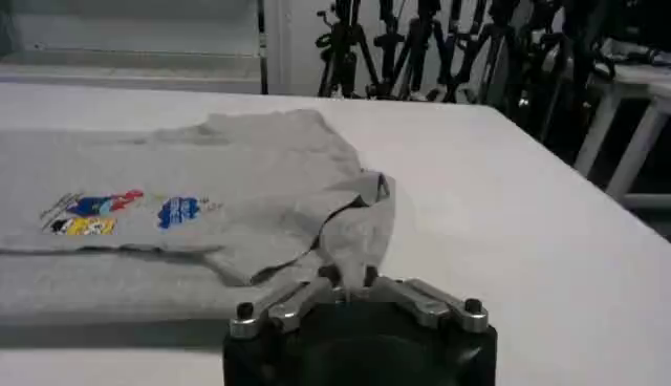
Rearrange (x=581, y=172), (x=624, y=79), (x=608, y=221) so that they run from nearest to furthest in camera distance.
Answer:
(x=608, y=221), (x=624, y=79), (x=581, y=172)

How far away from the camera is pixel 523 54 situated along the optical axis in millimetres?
1127

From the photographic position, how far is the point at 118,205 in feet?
1.085

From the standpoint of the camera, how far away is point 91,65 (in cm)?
110.7

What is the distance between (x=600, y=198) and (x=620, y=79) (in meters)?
1.037

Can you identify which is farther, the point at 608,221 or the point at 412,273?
the point at 608,221

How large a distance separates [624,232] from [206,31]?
54.56 inches

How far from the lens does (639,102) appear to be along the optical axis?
113.9 centimetres

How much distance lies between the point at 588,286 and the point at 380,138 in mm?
325

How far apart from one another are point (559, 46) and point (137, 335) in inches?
58.57

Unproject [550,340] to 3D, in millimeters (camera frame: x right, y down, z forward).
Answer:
(140, 93, 228)

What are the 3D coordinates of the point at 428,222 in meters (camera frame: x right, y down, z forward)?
(0.086, 0.023, 0.339)

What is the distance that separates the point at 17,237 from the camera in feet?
0.917

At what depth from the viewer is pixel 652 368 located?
21.3 centimetres

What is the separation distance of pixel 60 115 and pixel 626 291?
29.46 inches

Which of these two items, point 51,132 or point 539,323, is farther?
point 51,132

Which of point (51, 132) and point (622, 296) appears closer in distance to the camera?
point (622, 296)

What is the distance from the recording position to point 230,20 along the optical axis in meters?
1.268

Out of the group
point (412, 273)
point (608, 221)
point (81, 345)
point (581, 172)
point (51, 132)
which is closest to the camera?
point (81, 345)

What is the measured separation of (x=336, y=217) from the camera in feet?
0.949

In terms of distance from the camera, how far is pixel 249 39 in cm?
130.4

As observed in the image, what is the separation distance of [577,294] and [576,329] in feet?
0.130

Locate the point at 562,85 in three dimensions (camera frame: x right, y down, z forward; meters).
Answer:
(0.781, -0.400, 1.206)
